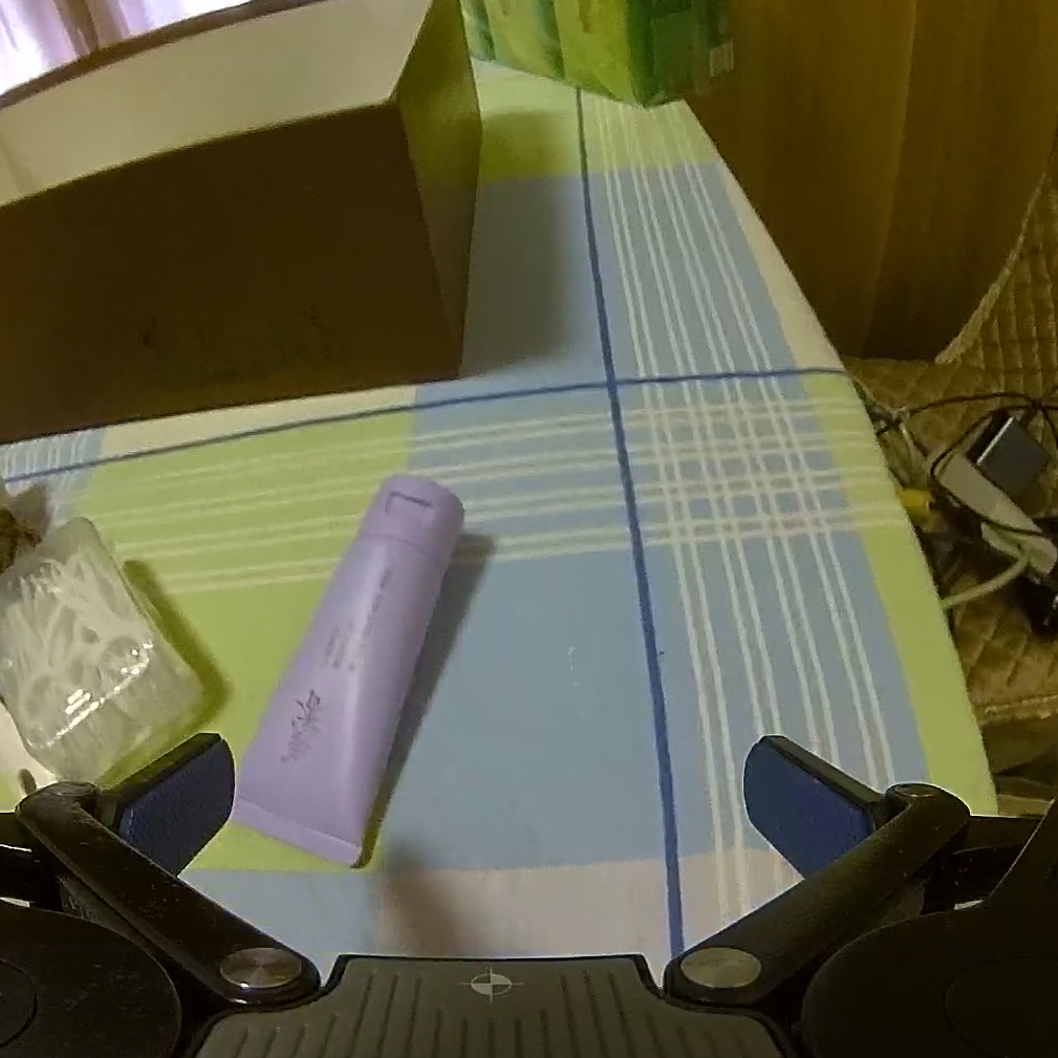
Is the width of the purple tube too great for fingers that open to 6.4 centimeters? No
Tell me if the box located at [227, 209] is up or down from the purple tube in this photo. Up
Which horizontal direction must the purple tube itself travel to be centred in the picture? Right
